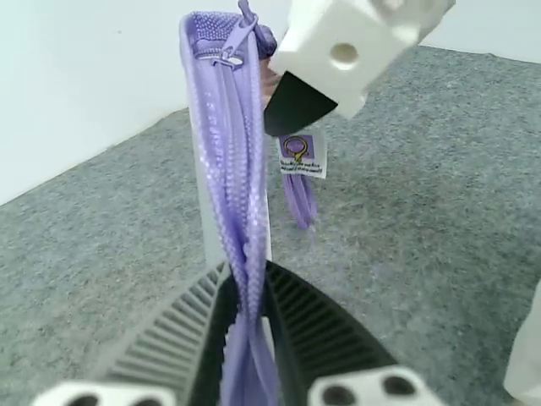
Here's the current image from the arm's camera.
Prompt: How far apart are pixel x=29, y=54 and pixel x=127, y=173 in real space, point to point?
Response: Approx. 16.3 cm.

Prompt: the depth at pixel x=29, y=54?
Response: Approx. 41.7 cm.

Prompt: Pick the nearer of pixel x=127, y=173 and pixel x=471, y=273.
Response: Pixel x=471, y=273.

Prompt: quick q: pixel x=81, y=316 farther from cam than pixel x=113, y=249? Answer yes or no.
Response: No.

Prompt: Estimate the real-world distance between pixel x=495, y=320 and pixel x=81, y=316.
Response: Approx. 31.8 cm.

Prompt: Find the difference in distance from the camera, pixel x=532, y=238 versus pixel x=495, y=320.
Response: Approx. 4.9 cm.

